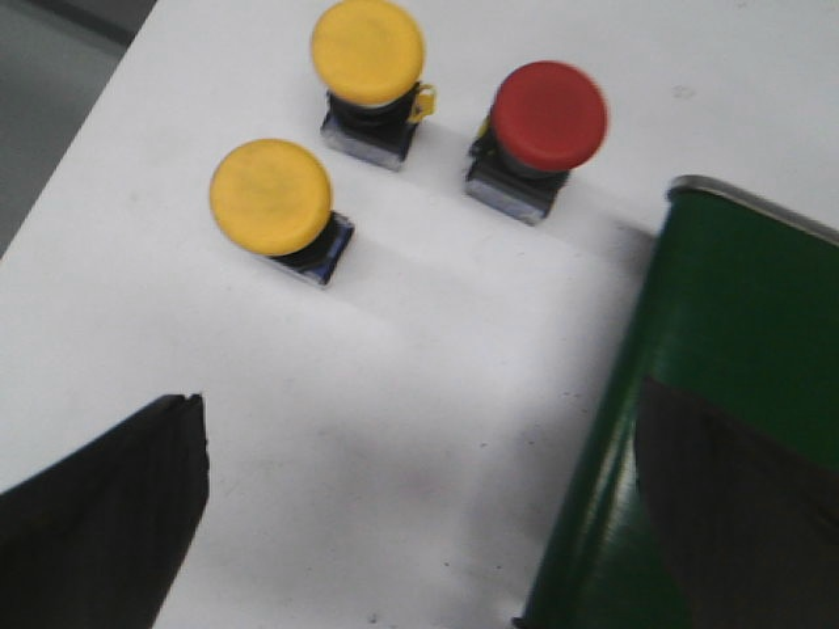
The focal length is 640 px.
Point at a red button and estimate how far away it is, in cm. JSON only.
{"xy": [548, 108], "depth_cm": 21.0}
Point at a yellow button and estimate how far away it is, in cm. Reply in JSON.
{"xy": [269, 189], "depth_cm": 20.3}
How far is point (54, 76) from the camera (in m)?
1.06
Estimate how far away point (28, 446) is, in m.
0.25
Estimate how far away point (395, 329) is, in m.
0.27
